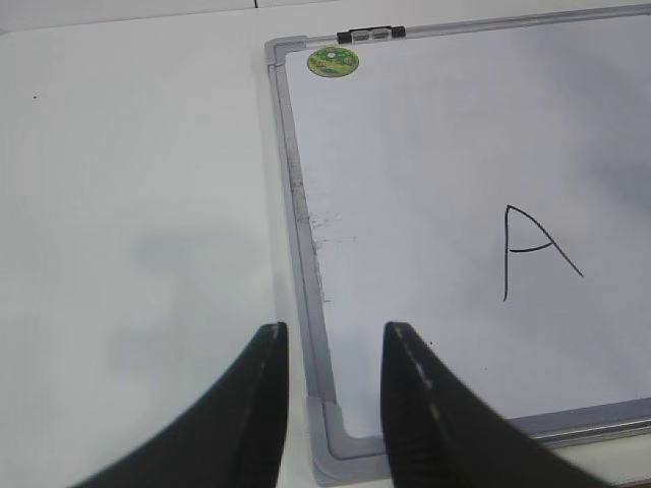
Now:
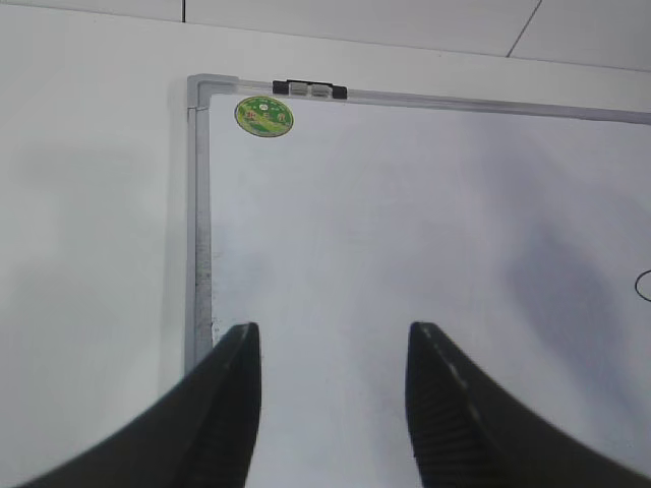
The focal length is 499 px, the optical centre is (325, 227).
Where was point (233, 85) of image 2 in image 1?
[303, 43]
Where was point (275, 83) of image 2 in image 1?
[338, 35]
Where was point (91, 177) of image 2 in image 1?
[199, 128]
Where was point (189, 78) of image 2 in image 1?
[266, 44]
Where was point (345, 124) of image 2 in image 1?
[406, 56]
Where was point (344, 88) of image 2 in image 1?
[402, 28]
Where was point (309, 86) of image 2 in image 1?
[370, 32]
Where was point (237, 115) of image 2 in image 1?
[309, 64]
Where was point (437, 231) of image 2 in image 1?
[507, 126]
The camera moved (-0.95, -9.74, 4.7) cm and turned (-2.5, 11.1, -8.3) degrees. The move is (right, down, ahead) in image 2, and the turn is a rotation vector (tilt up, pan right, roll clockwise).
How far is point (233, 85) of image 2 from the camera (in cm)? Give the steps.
Match in image 1: (303, 43)
Lens distortion: small
Without the rotation = (303, 43) rotated by (2.5, -11.1, 8.3) degrees = (233, 5)
Shift in y = 5 - 85 = -80 px
Pixels from centre = 5 - 227 = -222 px
Depth = (focal length * move down - pixels from centre * move ahead) / shift = (499 * (-9.74) - (-222) * 4.7) / (-80) = (-4860.26 - (-1043.4)) / (-80) = -3816.86 / (-80) = 47.7 cm
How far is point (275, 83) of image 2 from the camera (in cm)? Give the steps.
Match in image 1: (338, 35)
Lens distortion: small
Without the rotation = (338, 35) rotated by (2.5, -11.1, 8.3) degrees = (270, 5)
Shift in y = 5 - 83 = -78 px
Pixels from centre = 5 - 227 = -222 px
Depth = (focal length * move down - pixels from centre * move ahead) / shift = (499 * (-9.74) - (-222) * 4.7) / (-78) = (-4860.26 - (-1043.4)) / (-78) = -3816.86 / (-78) = 48.9 cm
